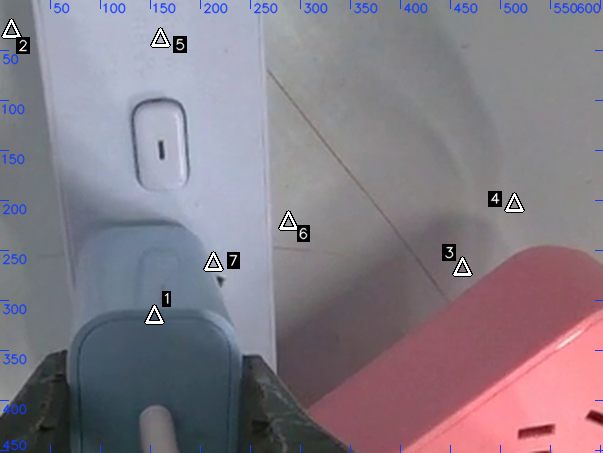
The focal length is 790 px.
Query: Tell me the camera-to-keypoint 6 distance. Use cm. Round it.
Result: Maybe 20 centimetres.
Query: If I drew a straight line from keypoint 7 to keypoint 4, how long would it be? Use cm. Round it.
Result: It comes to 9 centimetres.
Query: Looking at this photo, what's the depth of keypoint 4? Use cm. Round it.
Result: I'd say 21 centimetres.
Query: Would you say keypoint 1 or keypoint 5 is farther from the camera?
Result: I'd go with keypoint 5.
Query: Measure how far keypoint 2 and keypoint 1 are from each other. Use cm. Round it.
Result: 8 centimetres or so.
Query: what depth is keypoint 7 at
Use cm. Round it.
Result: Looks like 16 centimetres.
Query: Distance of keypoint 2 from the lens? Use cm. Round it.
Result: 17 centimetres from the camera.
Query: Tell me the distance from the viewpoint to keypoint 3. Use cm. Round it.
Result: Approximately 21 centimetres.
